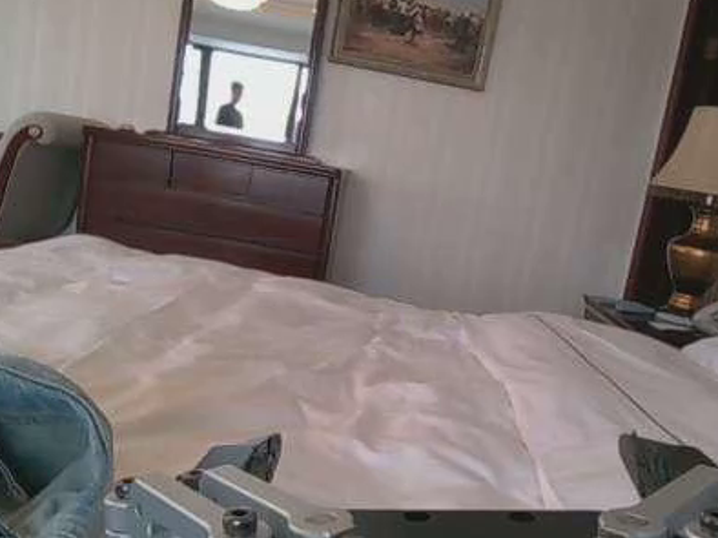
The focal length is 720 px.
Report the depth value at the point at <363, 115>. 374 cm.
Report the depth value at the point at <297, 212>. 332 cm.
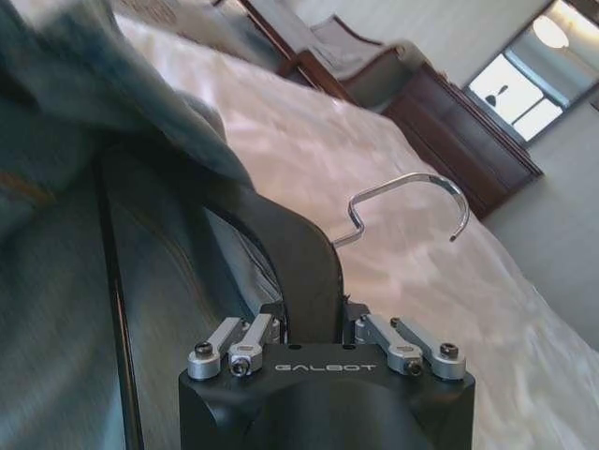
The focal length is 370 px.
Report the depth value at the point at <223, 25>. 327 cm.
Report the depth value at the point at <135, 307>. 25 cm.
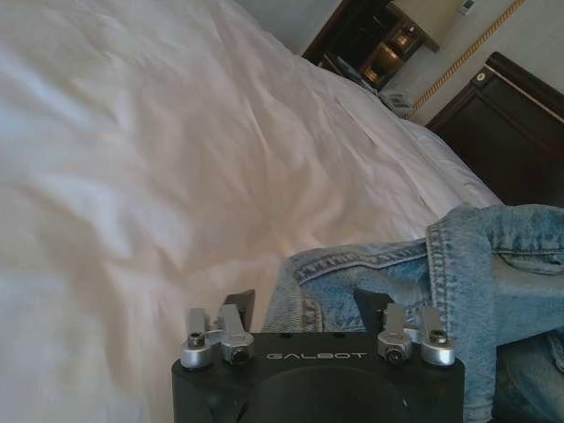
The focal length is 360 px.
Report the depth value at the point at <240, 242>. 37 cm.
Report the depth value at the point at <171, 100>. 44 cm.
